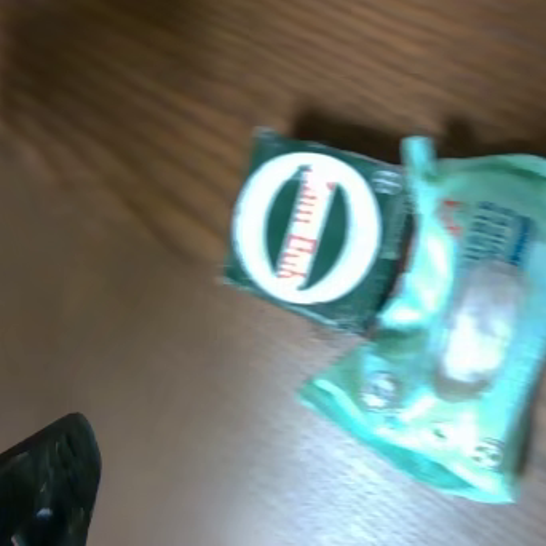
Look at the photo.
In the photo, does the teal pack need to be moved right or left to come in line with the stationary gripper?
Left.
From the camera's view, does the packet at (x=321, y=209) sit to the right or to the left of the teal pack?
Left.
